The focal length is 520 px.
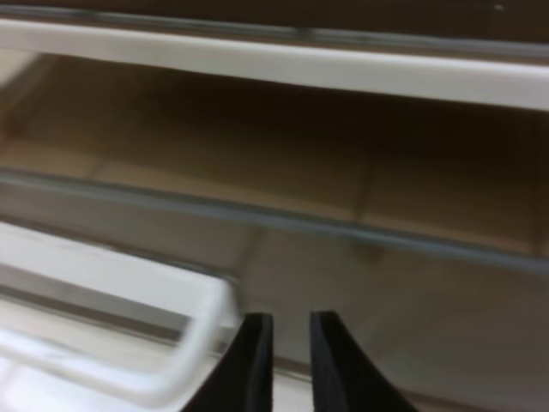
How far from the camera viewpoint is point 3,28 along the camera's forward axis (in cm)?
18.8
